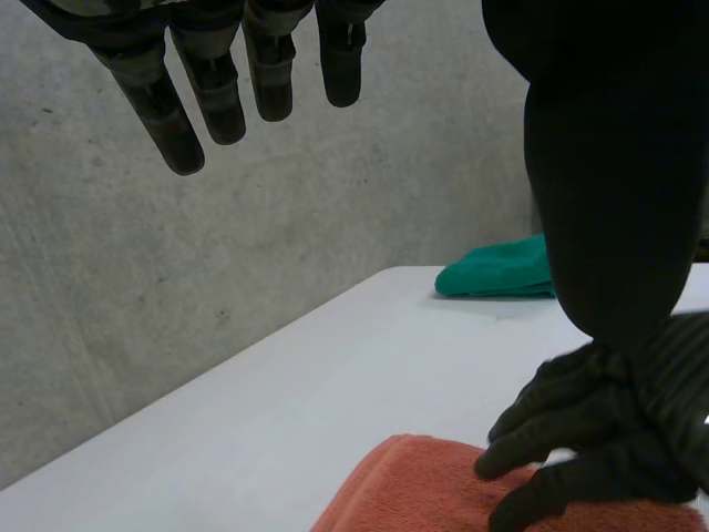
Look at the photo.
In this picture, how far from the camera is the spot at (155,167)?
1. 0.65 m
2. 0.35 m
1

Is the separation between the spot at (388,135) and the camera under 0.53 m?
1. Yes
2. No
2

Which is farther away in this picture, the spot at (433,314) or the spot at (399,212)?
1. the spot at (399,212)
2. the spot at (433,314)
1

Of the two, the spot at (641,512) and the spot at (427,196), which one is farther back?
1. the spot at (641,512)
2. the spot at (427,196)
2

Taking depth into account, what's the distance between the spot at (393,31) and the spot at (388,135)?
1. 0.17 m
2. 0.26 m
2

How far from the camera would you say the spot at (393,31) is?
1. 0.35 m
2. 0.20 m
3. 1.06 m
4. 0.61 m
3

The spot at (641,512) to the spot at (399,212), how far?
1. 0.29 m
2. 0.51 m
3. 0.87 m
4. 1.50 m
3

